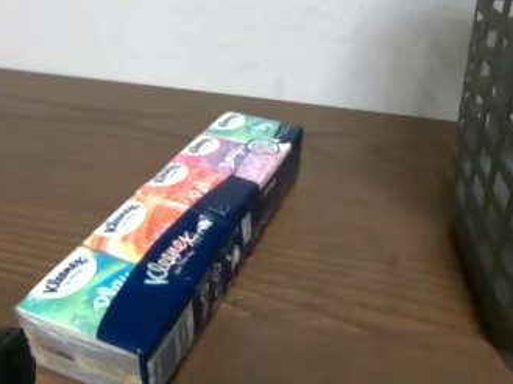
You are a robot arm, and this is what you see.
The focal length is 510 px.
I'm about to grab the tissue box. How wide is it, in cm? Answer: 8.5 centimetres
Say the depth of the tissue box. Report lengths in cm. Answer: 25.2 centimetres
